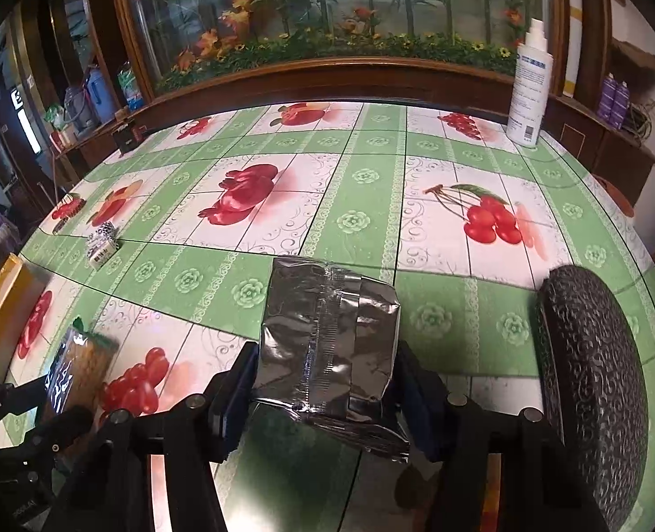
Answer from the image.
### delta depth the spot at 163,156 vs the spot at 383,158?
0.095 meters

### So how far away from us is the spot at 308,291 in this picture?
0.121 meters

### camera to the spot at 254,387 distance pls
0.094 meters

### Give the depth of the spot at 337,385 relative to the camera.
0.092 meters

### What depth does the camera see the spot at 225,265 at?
0.172 meters

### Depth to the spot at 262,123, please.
0.331 meters

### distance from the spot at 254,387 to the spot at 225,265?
0.099 meters

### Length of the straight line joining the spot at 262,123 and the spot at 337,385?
0.347 meters

